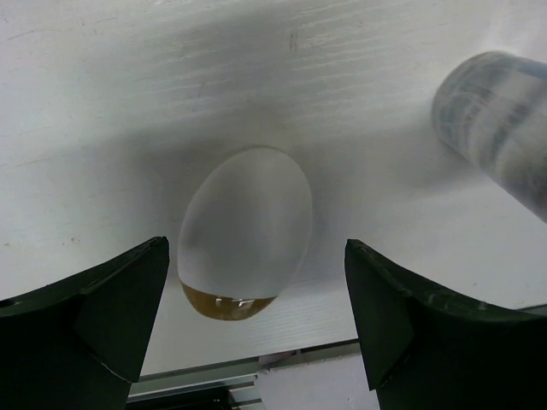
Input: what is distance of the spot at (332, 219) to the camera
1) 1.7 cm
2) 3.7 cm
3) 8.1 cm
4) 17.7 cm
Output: 4
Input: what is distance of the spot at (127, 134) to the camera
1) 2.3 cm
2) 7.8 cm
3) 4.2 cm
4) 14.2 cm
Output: 4
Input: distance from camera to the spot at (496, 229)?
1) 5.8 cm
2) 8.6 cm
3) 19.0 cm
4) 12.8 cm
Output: 3
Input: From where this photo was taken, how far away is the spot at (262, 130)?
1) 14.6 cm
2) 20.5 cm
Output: 1
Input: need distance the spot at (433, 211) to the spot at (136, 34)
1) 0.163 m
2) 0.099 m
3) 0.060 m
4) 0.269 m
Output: 1
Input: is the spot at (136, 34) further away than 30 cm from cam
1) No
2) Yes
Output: 1
